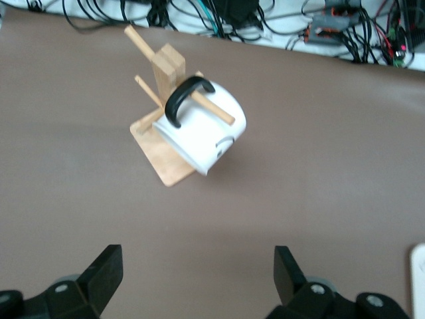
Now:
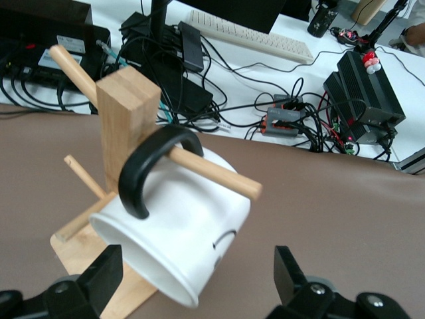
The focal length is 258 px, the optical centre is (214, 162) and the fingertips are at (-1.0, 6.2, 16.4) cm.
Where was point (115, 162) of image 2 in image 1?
[164, 93]
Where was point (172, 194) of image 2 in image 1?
[194, 115]
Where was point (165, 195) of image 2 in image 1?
[190, 115]
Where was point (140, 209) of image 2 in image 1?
[176, 123]
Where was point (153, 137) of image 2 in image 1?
[183, 84]
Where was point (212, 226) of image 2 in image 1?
[216, 134]
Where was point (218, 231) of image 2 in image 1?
[220, 137]
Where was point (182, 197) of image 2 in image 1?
[199, 117]
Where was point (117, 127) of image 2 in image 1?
[163, 79]
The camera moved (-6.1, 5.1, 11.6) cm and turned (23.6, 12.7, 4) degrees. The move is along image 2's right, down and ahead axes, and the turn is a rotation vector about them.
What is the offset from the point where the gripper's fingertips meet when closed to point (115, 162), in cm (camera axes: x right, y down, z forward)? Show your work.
Match in image 1: (164, 93)
Lens distortion: small
With the camera's turn undone = (164, 93) rotated by (-23.6, -12.7, -4) degrees = (101, 206)
Shift in y = 206 - 162 = 44 px
Pixels from centre = 206 - 162 = 44 px
Depth = (focal length · move down - pixels from centre · move ahead) / shift = (258 · 5.1 - 44 · 11.6) / 44 = (1315.8 - 510.4) / 44 = 805.4 / 44 = 18.3 cm
Right of the camera = (x - centre x) · depth / focal length = (115 - 214) · 18.3 / 258 = -7.0 cm
Down from the camera = (y - centre y) · depth / focal length = (162 - 162) · 18.3 / 258 = 0.0 cm
Offset = (right, down, depth) - fingertips = (-7.0, 0.0, 18.3) - (-1.0, 6.2, 16.4) = (-6.0, -6.2, 1.9) cm
Between the fingers? no
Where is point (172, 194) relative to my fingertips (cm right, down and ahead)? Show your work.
Match in image 1: (194, 115)
Lens distortion: small
With the camera's turn undone = (194, 115) rotated by (-23.6, -12.7, -4) degrees = (133, 227)
Shift in x = 133 - 172 = -39 px
Pixels from centre = 133 - 214 = -81 px
Depth = (focal length · move right - pixels from centre · move ahead) / shift = (258 · (-6.1) - (-81) · 11.6) / (-39) = (-1573.8 - (-939.6)) / (-39) = -634.2 / (-39) = 16.3 cm
Right of the camera = (x - centre x) · depth / focal length = (172 - 214) · 16.3 / 258 = -2.7 cm
Down from the camera = (y - centre y) · depth / focal length = (194 - 162) · 16.3 / 258 = 2.0 cm
Offset = (right, down, depth) - fingertips = (-2.7, 2.0, 16.3) - (-1.0, 6.2, 16.4) = (-1.7, -4.2, -0.1) cm
Between the fingers? no
